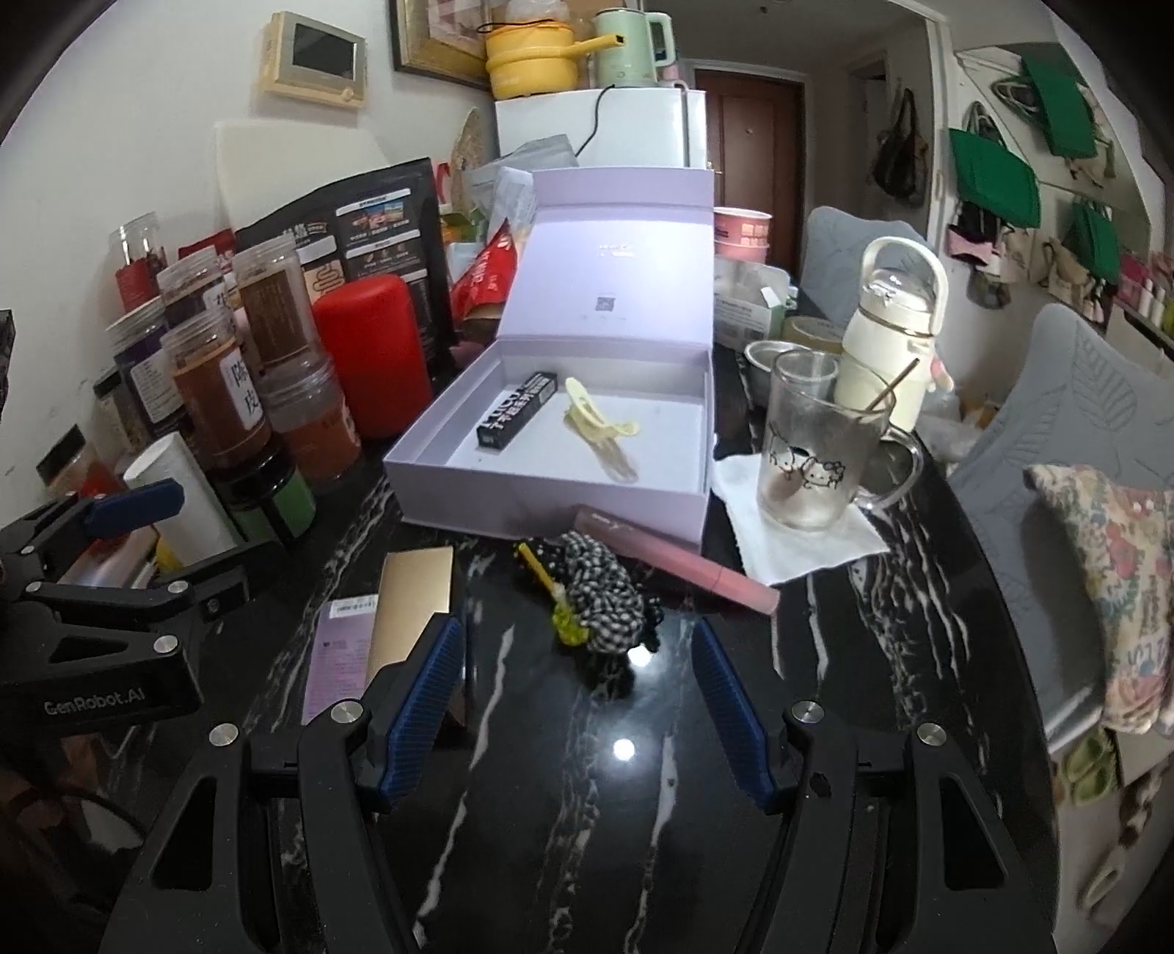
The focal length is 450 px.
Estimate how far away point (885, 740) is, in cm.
6.7
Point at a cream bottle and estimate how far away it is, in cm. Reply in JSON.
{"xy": [891, 344], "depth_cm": 30.5}
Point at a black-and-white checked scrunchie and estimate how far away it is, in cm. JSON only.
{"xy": [604, 595], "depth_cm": 21.4}
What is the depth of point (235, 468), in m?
0.27
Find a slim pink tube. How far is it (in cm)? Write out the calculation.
Position in the image: (676, 561)
Endpoints: (575, 518), (778, 605)
Span in the image = sqrt((778 - 575)^2 + (605 - 518)^2) = 221 px
Physical span: about 13.1 cm
Depth = focal length * physical span / span in the image = 450 * 13.1 / 221 = 26.7 cm
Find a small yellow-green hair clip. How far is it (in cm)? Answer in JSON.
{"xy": [560, 613], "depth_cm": 23.2}
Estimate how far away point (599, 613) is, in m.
0.21
